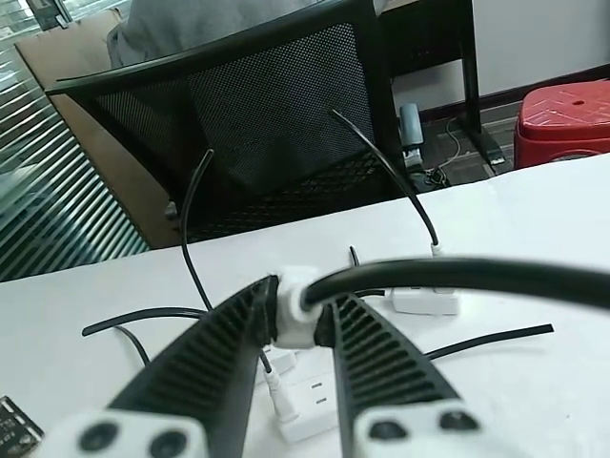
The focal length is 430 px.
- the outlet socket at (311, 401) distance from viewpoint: 27.5 centimetres.
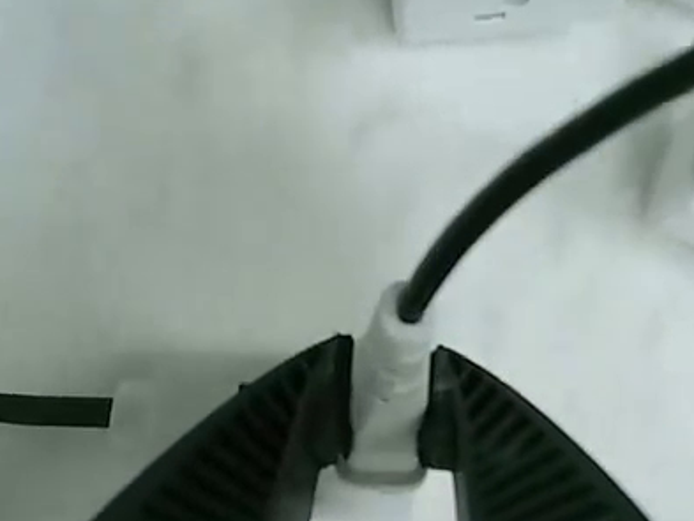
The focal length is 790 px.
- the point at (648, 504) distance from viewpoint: 15.7 centimetres.
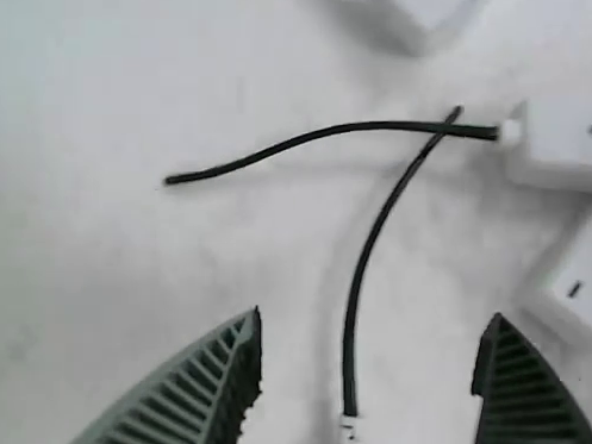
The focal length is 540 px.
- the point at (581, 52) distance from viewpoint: 21.0 centimetres.
